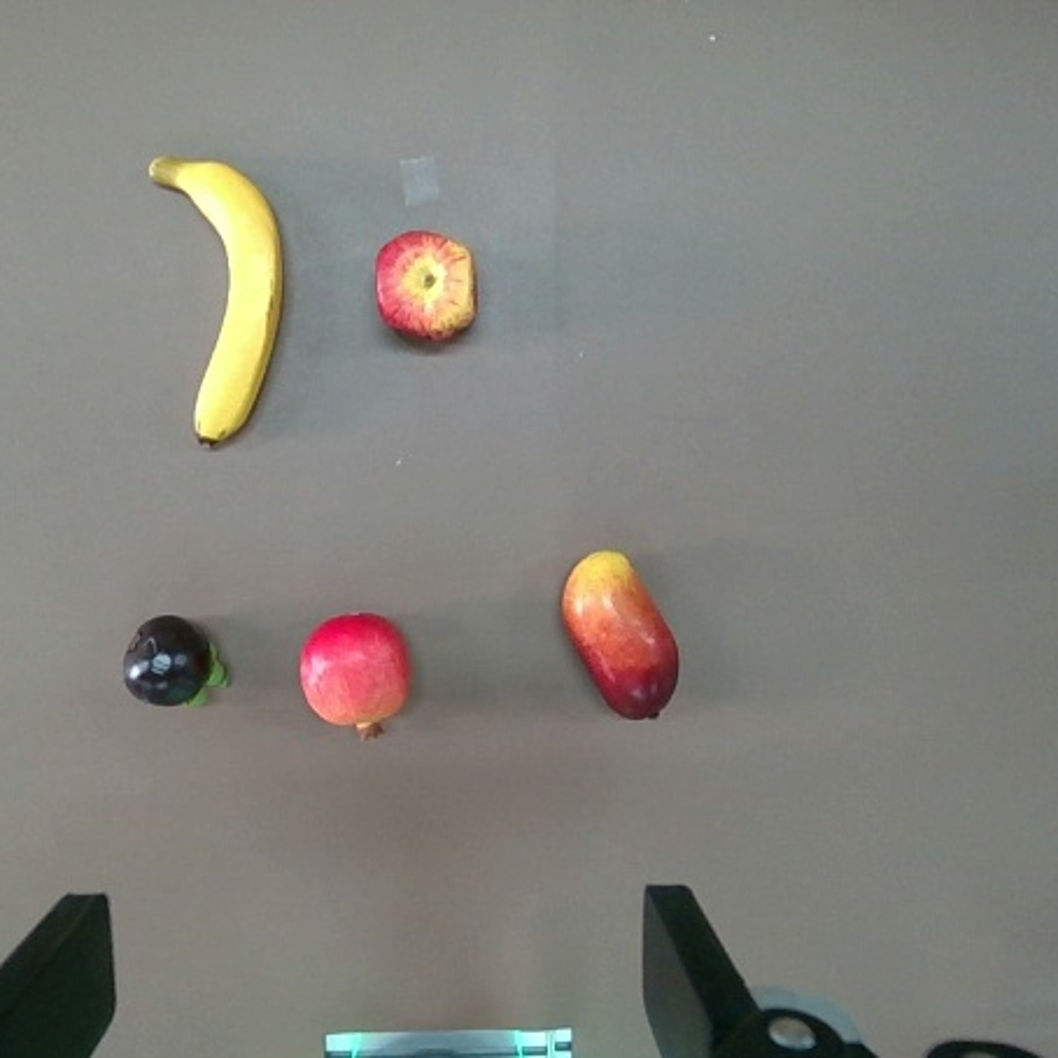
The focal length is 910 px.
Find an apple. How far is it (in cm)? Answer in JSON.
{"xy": [425, 269], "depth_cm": 56.8}
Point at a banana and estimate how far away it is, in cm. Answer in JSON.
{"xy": [229, 199], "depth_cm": 58.7}
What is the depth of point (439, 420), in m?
0.637
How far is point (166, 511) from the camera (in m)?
0.647
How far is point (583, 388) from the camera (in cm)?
63.3
